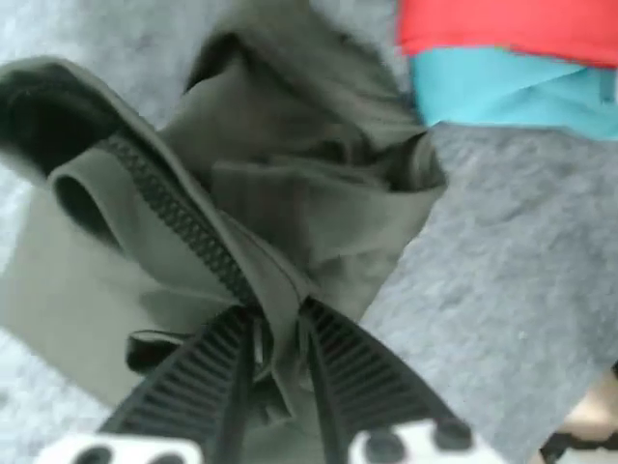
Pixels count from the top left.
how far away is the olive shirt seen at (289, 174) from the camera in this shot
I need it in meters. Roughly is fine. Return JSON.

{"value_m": 0.15}

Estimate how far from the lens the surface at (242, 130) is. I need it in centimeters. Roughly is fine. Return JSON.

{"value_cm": 16}

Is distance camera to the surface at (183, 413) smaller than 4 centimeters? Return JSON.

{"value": false}

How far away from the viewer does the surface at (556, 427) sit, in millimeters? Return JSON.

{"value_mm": 209}

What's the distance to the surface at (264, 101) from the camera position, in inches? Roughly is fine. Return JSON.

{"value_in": 6}

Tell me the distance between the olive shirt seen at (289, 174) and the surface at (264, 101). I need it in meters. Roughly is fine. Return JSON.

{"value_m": 0.03}

